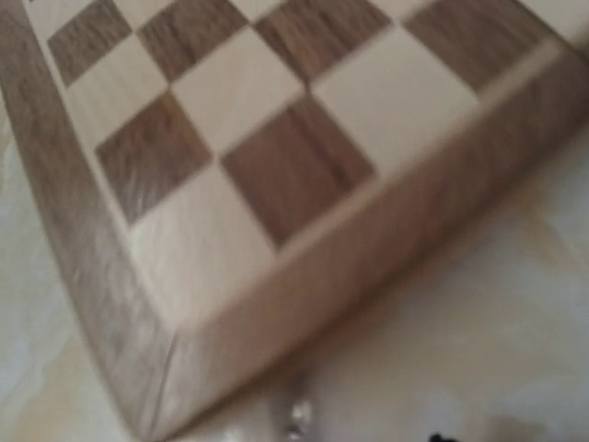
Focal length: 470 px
In this picture, how far from the camera is pixel (208, 189)?
Its depth is about 11.4cm.

distance pixel (77, 133) and pixel (136, 113)
I get 2.1cm.

Okay, pixel (216, 264) versus pixel (77, 133): which one's closer to the camera?
Pixel (216, 264) is in front.

Please determine how far apart pixel (255, 143) and pixel (240, 50) are.
Straight line: 3.0cm.

Looking at this photo, what's the depth of pixel (240, 50)?
The camera is 12.4cm from pixel (240, 50).

Which is nearer in depth, pixel (256, 340) or pixel (136, 113)?
The closer one is pixel (256, 340).

What is the Euclidean distance between pixel (256, 340) and pixel (216, 264)?
2.0cm

